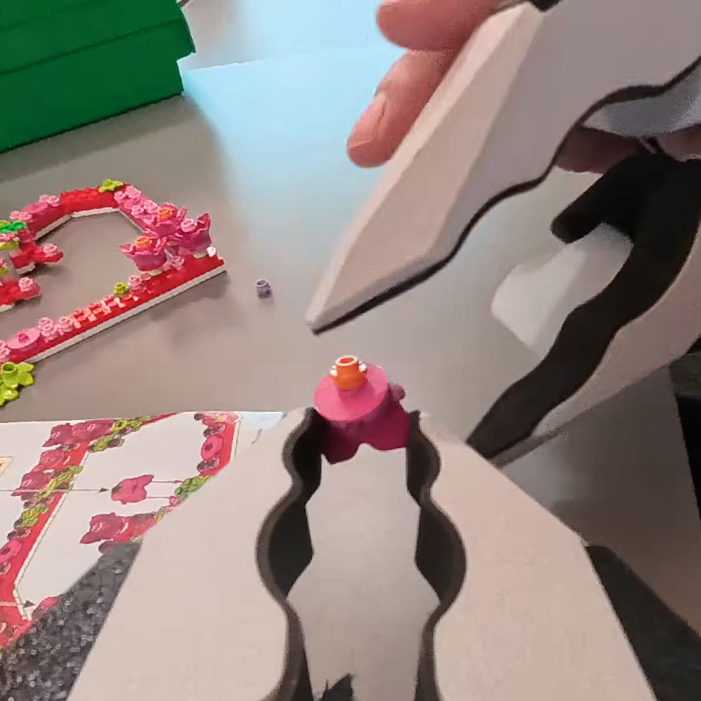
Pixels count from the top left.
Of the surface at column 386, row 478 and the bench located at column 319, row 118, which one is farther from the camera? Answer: bench located at column 319, row 118
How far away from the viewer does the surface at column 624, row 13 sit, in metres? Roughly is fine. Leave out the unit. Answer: 0.13
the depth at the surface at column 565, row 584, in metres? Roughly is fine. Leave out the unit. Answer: 0.08
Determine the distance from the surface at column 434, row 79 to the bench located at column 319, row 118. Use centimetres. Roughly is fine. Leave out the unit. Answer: 38
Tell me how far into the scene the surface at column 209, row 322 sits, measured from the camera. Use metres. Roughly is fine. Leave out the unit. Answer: 0.32
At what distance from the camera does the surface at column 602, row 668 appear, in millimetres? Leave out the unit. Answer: 69
